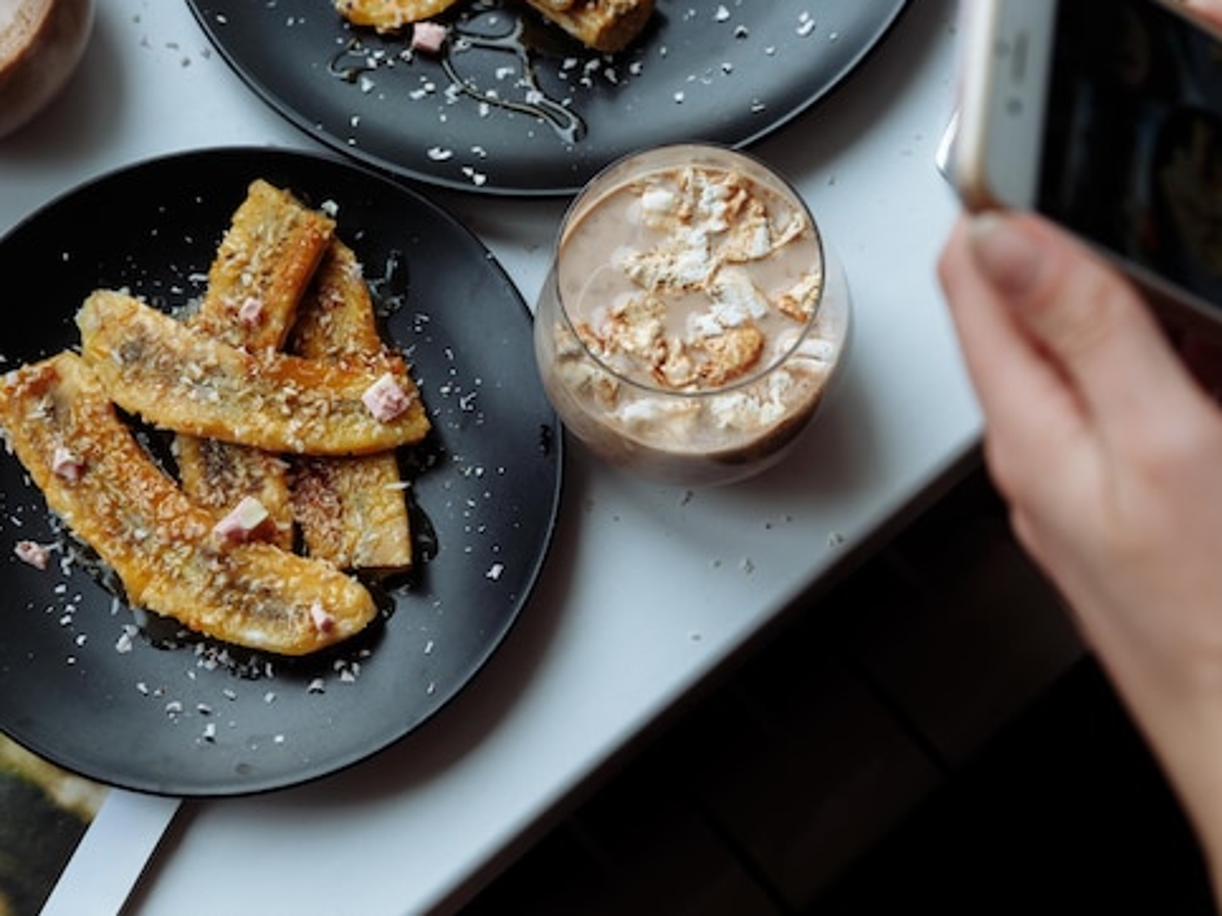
> Tell me the distance from the camera to the glass of iced coffee near (689, 315). Reply in plain English.
I'd say 688 mm.
> Quick check: width of the glass of iced coffee near (689, 315)? Reply in plain English.
Close to 93 mm.
> How far does the white smartphone lie from the point of view of this shot? Reply in plain English.
It's roughly 590 mm from the lens.
